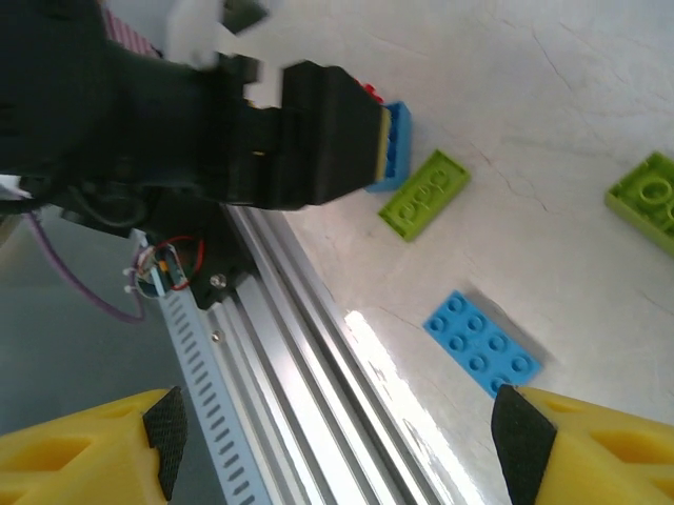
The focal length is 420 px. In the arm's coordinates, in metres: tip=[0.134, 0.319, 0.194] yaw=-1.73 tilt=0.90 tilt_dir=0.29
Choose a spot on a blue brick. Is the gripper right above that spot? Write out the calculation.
Blue brick: at (492, 358)
Going straight down, the gripper lands at: (487, 400)
Gap right in the picture ≈ 0.009 m
Gap up in the picture ≈ 0.023 m
Picture right, in the arm's axes = (cos(yaw), sin(yaw)) = (cos(-1.73), sin(-1.73)) = (-0.159, -0.987)
Picture up, in the arm's axes = (-sin(yaw), cos(yaw)) = (0.987, -0.159)
Move = gap right × picture right + gap up × picture up = 0.009 × (-0.159, -0.987) + 0.023 × (0.987, -0.159) = (0.021, -0.013) m
Target = tip + move = (0.134, 0.319) + (0.021, -0.013) = (0.155, 0.306) m
Distance to move = √(0.021² + (-0.013)²) = 0.025 m
Lined up (within 0.02 m)? 0.025 ≥ 0.02, so no
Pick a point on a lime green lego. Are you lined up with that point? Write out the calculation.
Lime green lego: at (438, 181)
Going straight down, the gripper lands at: (487, 400)
Gap right in the picture ≈ -0.013 m
Gap up in the picture ≈ 0.145 m
Picture right, in the arm's axes = (cos(yaw), sin(yaw)) = (cos(-1.73), sin(-1.73)) = (-0.159, -0.987)
Picture up, in the arm's axes = (-sin(yaw), cos(yaw)) = (0.987, -0.159)
Move = gap right × picture right + gap up × picture up = -0.013 × (-0.159, -0.987) + 0.145 × (0.987, -0.159) = (0.145, -0.010) m
Target = tip + move = (0.134, 0.319) + (0.145, -0.010) = (0.279, 0.309) m
Distance to move = √(0.145² + (-0.010)²) = 0.145 m
Lined up (within 0.02 m)? 0.145 ≥ 0.02, so no
